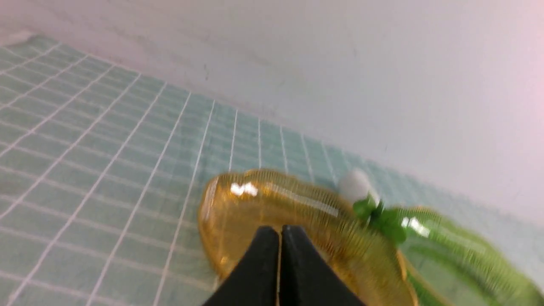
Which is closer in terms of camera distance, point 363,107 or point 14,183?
point 14,183

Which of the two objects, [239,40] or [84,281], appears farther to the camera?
[239,40]

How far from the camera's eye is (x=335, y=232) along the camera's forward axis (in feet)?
1.642

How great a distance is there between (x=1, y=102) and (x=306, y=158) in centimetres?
46.1

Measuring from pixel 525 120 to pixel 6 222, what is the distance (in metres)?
0.906

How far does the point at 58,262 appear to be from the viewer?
0.311m

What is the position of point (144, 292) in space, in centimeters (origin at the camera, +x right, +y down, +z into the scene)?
(-10.7, 11.2, 32.1)

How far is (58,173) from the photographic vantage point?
1.320 feet

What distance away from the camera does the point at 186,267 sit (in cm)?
36.3

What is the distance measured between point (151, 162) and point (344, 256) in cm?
27.1

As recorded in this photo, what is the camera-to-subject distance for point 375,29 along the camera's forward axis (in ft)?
2.359

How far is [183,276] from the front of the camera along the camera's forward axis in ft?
1.153

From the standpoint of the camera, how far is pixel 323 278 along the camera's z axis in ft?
0.275

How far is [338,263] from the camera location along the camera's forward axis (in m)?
0.468

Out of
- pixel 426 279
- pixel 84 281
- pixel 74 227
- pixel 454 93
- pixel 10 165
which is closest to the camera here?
pixel 84 281

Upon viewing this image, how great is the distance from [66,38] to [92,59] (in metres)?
0.073

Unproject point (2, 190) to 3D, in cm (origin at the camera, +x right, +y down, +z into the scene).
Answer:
(-24.9, 2.9, 35.3)

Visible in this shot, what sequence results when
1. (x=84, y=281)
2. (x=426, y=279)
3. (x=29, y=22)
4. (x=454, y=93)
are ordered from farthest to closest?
(x=454, y=93)
(x=29, y=22)
(x=426, y=279)
(x=84, y=281)

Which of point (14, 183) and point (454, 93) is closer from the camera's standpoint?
point (14, 183)

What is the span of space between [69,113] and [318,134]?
0.475m

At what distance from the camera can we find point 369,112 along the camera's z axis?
796 mm

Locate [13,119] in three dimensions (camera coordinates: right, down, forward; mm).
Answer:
(-305, -45, 451)

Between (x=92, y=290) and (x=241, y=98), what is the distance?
53.1 cm
